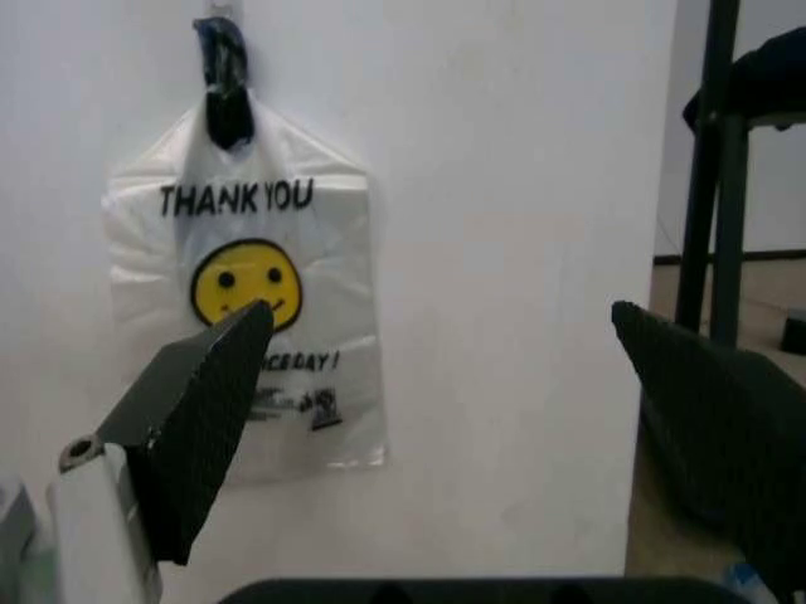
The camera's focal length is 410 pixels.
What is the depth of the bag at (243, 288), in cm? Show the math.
Actual size ~ 29.4 cm
Opposite edges: (114, 302), (370, 276)
Size in pixels = sqrt((370 - 114)**2 + (302 - 276)**2) = 257 px
Depth = focal length * actual size / size in pixels = 410 * 29.4 / 257 = 46.9 cm
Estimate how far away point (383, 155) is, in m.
0.467
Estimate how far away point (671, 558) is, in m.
0.680
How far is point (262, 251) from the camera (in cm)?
47.0
